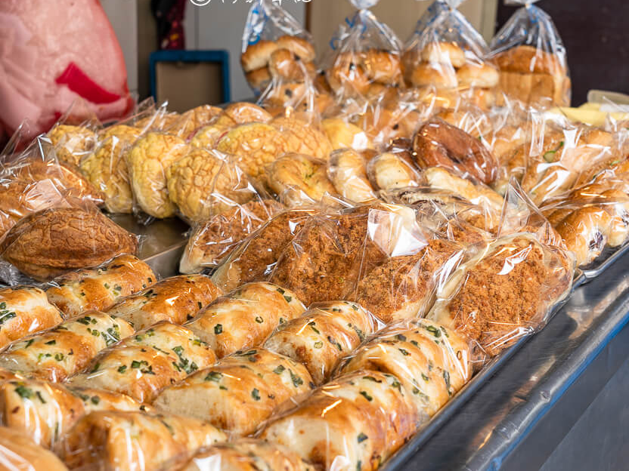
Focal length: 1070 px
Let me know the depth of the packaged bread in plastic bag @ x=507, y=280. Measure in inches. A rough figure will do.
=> 37in
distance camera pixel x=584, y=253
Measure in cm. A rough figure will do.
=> 111cm
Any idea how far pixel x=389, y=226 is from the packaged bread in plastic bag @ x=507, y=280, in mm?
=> 117mm
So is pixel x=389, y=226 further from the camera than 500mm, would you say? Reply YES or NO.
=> YES
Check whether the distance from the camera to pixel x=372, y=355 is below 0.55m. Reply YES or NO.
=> NO
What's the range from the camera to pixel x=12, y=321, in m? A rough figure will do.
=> 0.87m
